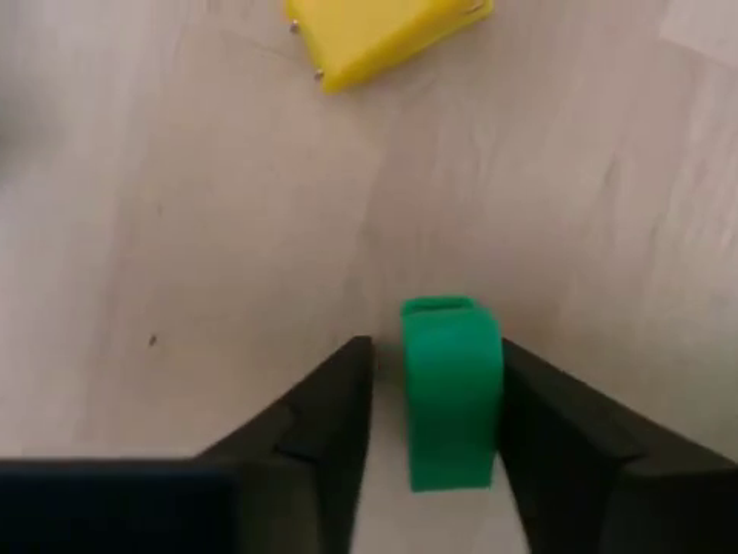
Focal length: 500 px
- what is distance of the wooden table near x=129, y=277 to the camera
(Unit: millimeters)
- Around 98 millimeters.
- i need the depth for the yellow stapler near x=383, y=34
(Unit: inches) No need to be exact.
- Its depth is about 3 inches.
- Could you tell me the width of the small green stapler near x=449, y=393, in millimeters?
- My estimate is 17 millimeters.
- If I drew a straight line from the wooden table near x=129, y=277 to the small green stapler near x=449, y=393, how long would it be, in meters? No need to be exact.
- Roughly 0.07 meters.
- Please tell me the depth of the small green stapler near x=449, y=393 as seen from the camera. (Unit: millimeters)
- Close to 84 millimeters.
